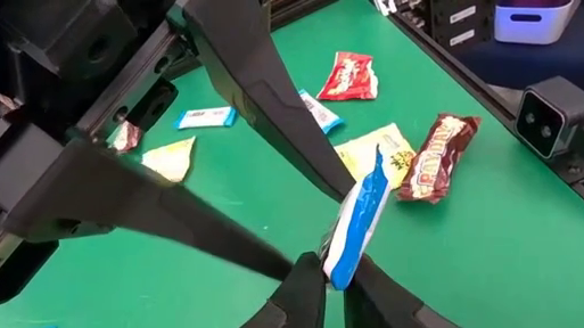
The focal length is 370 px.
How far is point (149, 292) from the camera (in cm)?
35.2
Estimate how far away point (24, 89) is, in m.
0.094
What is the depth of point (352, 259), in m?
0.088
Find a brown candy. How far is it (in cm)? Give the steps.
Pixel: (425, 186)
Edges: (420, 149), (455, 166)
Apparent span = sqrt((455 - 420)^2 + (166 - 149)^2) = 39 px
Physical span ≈ 3.1 cm
Distance from the camera = focal length * physical span / apparent span = 370 * 3.1 / 39 = 29.4 cm
